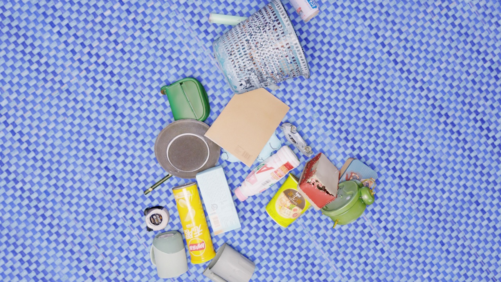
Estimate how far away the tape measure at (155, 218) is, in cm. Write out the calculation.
Endpoints: (144, 218), (169, 218)
Physical size: about 6.9 cm
Size in the image = 169 - 144 = 25 px
Focal length: about 360 px
Distance = focal length * physical size / size in the image = 360 * 6.9 / 25 = 99.4 cm
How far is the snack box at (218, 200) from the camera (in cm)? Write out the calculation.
Endpoints: (207, 169), (228, 231)
Physical size: about 17.8 cm
Size in the image = sqrt((228 - 207)^2 + (231 - 169)^2) = 65 px
Distance = focal length * physical size / size in the image = 360 * 17.8 / 65 = 98.6 cm
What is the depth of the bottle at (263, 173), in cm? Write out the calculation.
Endpoints: (236, 196), (294, 153)
Physical size: about 20.0 cm
Size in the image = sqrt((294 - 236)^2 + (196 - 153)^2) = 72 px
Distance = focal length * physical size / size in the image = 360 * 20.0 / 72 = 100.0 cm
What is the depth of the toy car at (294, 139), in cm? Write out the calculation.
Endpoints: (284, 122), (309, 157)
Physical size: about 11.9 cm
Size in the image = sqrt((309 - 284)^2 + (157 - 122)^2) = 43 px
Distance = focal length * physical size / size in the image = 360 * 11.9 / 43 = 99.6 cm
